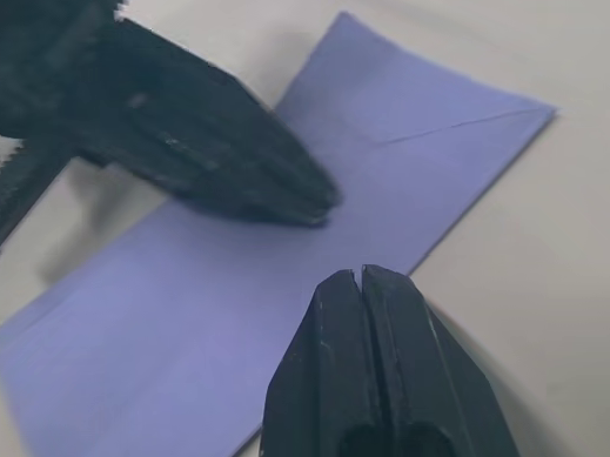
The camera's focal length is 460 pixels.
At what distance from the camera does the point at [281, 189] appear? Roughly is fine.

about 4 inches

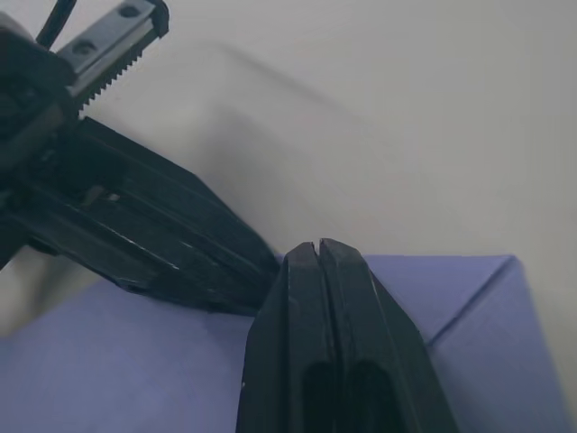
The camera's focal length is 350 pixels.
At what distance from the camera does the point at [36, 206] appear? Roughly is fine.

about 4 inches

